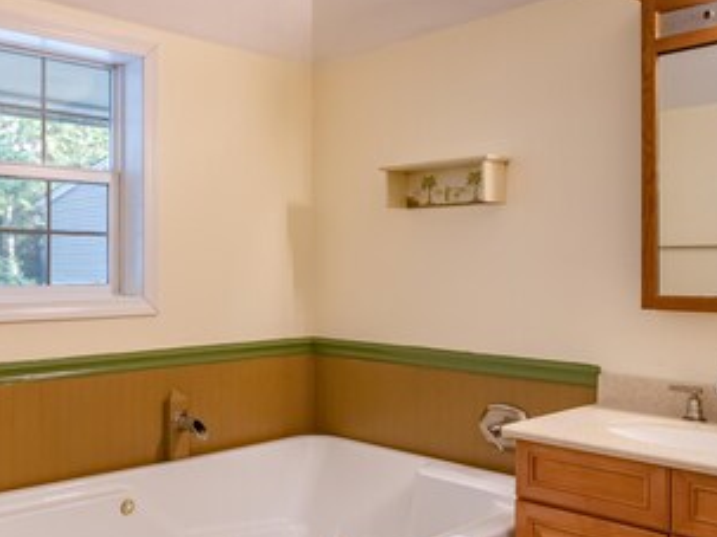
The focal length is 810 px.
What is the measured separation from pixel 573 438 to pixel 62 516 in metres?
1.48

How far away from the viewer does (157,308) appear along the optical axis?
2845mm

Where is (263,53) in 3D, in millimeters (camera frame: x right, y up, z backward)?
(-380, 837, -3246)

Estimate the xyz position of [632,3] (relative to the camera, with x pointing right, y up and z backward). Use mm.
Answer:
(783, 758, -2520)

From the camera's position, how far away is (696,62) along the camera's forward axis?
2.33m

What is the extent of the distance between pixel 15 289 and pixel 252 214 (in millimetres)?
986

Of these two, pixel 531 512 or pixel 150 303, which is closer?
pixel 531 512

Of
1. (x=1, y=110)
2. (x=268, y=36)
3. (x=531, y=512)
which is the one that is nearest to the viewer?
(x=531, y=512)

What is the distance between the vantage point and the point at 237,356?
3097mm

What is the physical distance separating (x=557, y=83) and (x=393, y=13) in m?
0.69

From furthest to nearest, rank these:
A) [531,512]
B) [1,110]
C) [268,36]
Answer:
[268,36], [1,110], [531,512]

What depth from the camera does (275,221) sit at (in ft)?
10.8

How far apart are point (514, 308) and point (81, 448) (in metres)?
1.51

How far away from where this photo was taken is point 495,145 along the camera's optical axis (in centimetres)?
283

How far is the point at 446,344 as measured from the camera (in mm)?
2960

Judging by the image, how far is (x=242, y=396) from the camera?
311cm

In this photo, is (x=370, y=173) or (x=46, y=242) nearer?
(x=46, y=242)

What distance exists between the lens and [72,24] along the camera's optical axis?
2.59m

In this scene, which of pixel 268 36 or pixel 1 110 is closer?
pixel 1 110

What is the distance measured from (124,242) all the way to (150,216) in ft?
0.48

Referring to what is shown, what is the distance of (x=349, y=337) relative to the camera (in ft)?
10.8

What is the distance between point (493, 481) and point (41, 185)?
179 cm

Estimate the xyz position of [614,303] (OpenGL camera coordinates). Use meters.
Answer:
(0.76, -0.11, -2.53)
